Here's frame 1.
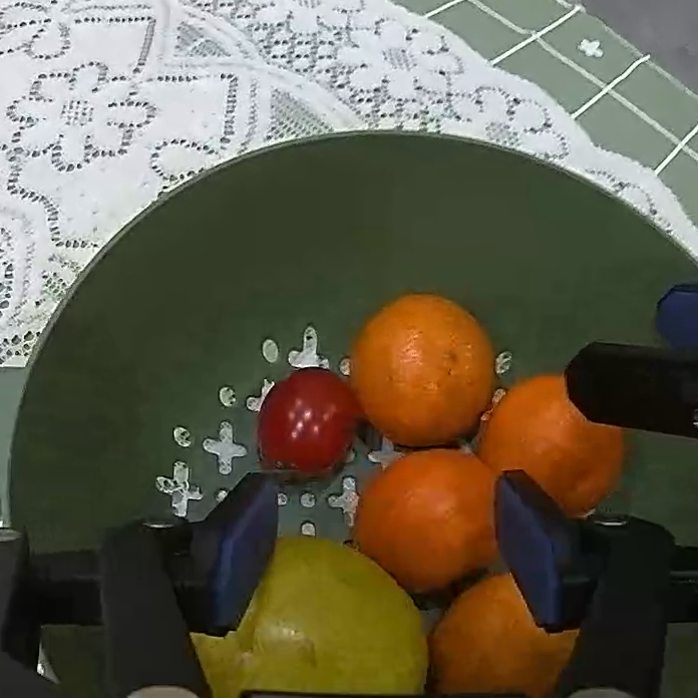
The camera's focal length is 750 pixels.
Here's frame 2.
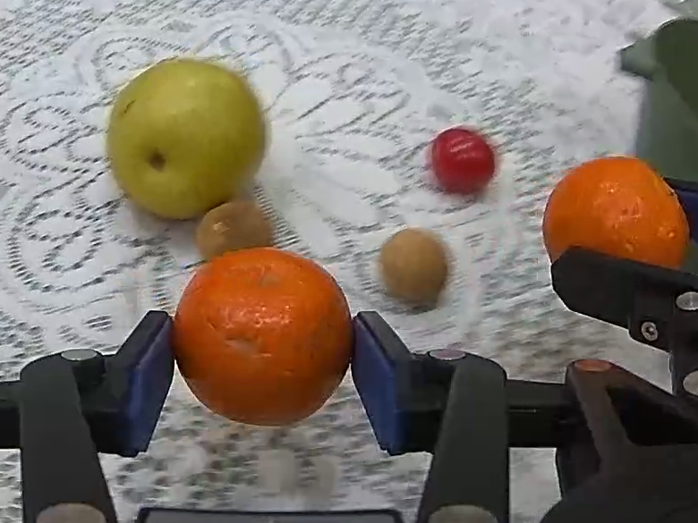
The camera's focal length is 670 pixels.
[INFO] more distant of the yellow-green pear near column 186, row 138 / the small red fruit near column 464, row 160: the small red fruit
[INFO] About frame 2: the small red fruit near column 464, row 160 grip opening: 3 cm
